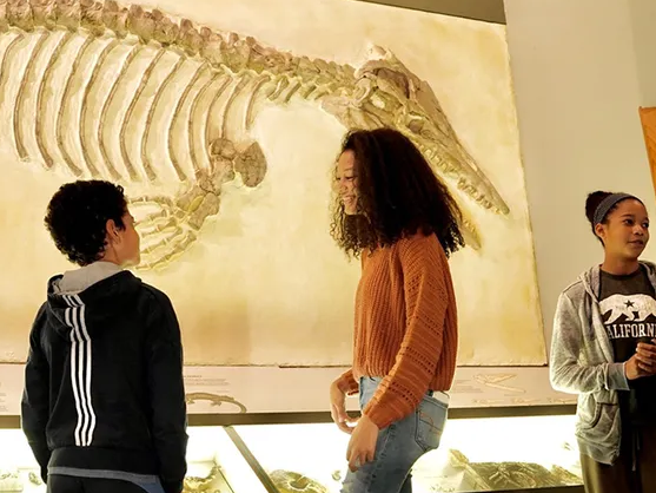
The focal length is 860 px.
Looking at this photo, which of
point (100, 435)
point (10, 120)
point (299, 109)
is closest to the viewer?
point (100, 435)

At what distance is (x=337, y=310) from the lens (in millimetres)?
4481

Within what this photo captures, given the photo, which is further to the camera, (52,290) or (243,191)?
(243,191)

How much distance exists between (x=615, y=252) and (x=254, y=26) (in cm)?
221

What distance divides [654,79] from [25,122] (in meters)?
3.40

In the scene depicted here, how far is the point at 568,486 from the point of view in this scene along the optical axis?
3.83 metres

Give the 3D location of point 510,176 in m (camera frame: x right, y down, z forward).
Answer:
(1.06, -0.41, 5.21)

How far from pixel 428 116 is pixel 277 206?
3.57 ft

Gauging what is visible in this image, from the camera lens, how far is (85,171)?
400 centimetres

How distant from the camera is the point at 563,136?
525 centimetres

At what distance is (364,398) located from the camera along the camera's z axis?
2.58 m

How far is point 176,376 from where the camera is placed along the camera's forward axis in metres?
2.24

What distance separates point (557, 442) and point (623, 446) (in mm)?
1068

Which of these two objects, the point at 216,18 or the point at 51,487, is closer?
the point at 51,487

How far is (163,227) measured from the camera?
160 inches

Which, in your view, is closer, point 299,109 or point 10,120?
point 10,120

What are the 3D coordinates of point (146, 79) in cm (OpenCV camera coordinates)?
(-90, -83, 424)

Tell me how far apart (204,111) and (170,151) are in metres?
0.31

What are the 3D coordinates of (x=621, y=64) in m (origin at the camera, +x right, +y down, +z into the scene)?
(1.66, -1.04, 5.13)

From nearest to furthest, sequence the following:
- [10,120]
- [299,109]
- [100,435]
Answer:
[100,435]
[10,120]
[299,109]

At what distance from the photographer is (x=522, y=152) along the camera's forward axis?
17.4 feet

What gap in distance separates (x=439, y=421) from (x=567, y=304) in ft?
4.35

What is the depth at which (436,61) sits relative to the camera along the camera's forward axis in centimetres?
513
